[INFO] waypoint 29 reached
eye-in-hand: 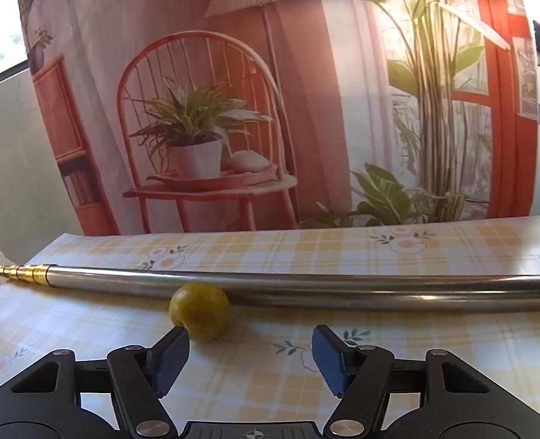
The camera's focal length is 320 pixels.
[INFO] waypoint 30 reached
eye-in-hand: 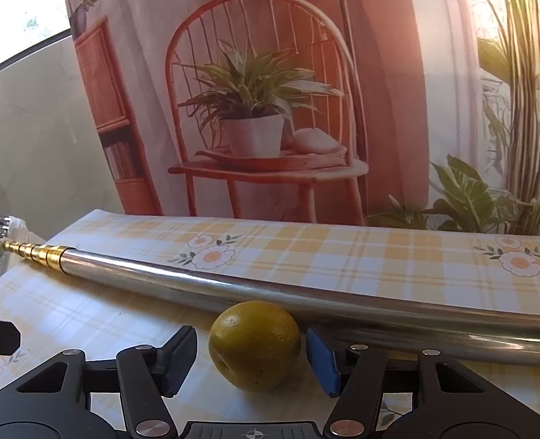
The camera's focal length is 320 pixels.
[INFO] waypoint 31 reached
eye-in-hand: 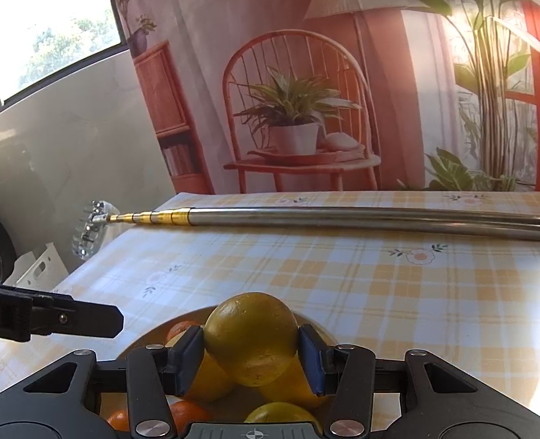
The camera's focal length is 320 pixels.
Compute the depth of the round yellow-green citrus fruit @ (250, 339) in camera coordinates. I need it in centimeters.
12
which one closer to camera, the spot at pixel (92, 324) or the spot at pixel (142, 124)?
spot at pixel (92, 324)
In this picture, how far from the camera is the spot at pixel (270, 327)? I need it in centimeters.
12
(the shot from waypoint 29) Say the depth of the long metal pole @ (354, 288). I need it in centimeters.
24
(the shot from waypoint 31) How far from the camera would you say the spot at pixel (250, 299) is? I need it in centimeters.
13
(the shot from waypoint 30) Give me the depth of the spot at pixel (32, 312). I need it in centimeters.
26
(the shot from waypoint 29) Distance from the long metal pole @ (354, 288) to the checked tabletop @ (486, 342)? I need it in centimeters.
11
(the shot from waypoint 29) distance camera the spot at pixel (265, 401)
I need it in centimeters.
19
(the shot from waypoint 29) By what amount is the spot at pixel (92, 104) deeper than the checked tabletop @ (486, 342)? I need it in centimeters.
55
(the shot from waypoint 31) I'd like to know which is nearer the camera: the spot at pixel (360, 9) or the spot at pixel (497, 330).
spot at pixel (497, 330)
